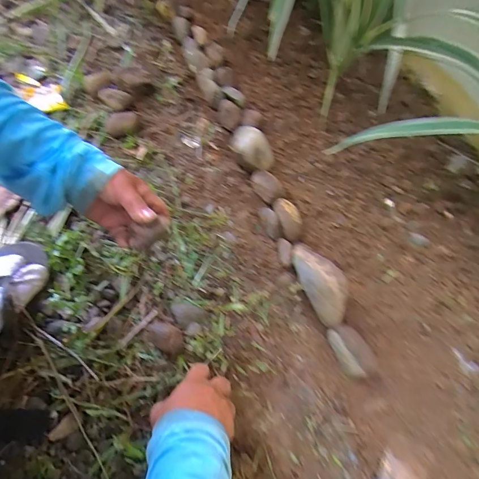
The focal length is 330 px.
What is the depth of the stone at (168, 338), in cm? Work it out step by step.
Edge pixels: (148, 338), (183, 338)
Real span ~ 5.3 cm
Span in pixels = 183 - 148 = 35 px
Distance from the camera = focal length * real span / span in pixels = 330 * 5.3 / 35 = 50.0 cm
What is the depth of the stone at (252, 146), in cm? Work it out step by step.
Edge pixels: (251, 126), (251, 172)
Real span ~ 8.6 cm
Span in pixels = 172 - 126 = 46 px
Distance from the camera = focal length * real span / span in pixels = 330 * 8.6 / 46 = 61.7 cm
